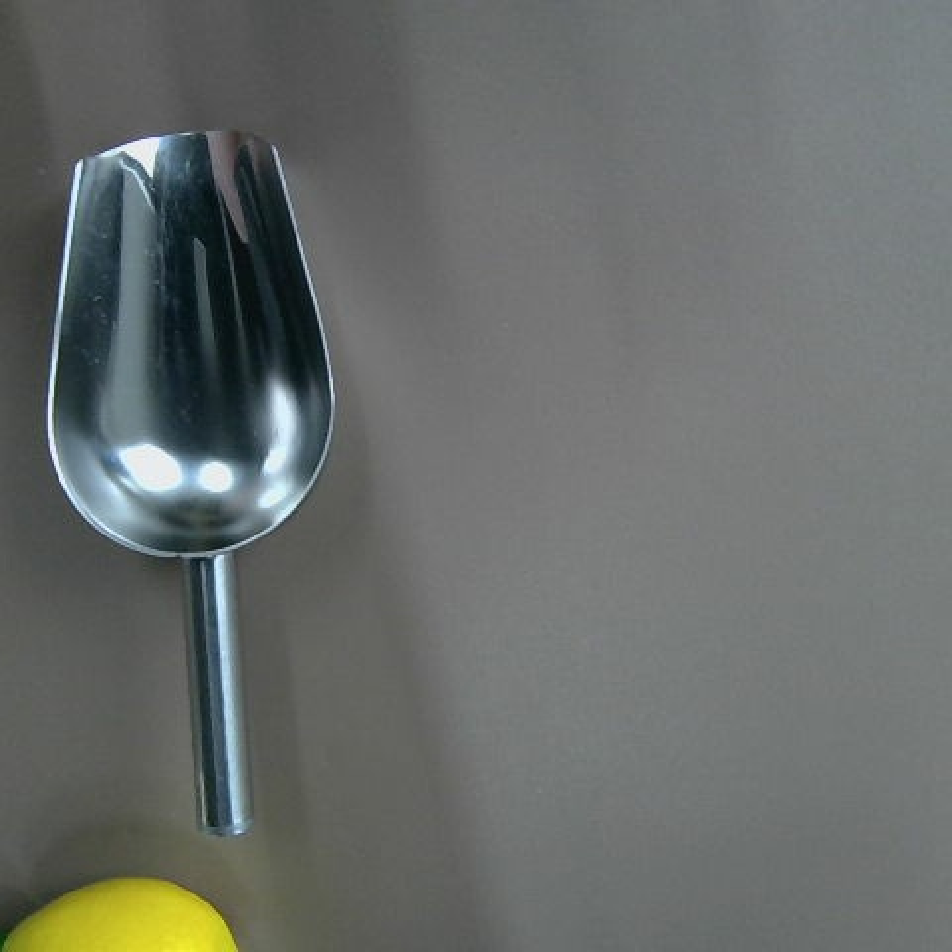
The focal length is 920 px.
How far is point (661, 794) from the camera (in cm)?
35.4
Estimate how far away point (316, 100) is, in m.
0.321
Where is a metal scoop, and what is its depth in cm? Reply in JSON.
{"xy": [191, 387], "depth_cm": 31.5}
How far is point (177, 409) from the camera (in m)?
0.314
